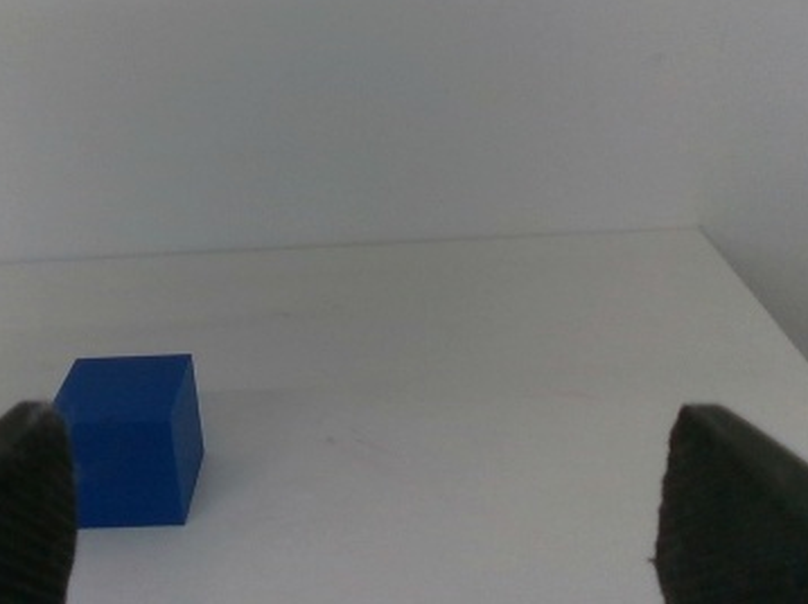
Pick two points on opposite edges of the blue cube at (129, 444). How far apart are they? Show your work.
Real span ≈ 6.9 cm
Edges: (125, 356), (133, 525)
Span in pixels = sqrt((133 - 125)^2 + (525 - 356)^2) = 169 px
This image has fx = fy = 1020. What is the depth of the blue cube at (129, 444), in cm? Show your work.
Distance = focal length * real span / span in pixels = 1020 * 6.9 / 169 = 41.6 cm
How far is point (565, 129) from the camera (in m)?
0.64
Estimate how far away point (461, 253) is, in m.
0.65
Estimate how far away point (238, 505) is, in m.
0.42
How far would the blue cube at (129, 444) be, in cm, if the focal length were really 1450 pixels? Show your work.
Distance = focal length * real span / span in pixels = 1450 * 6.9 / 169 = 59.2 cm
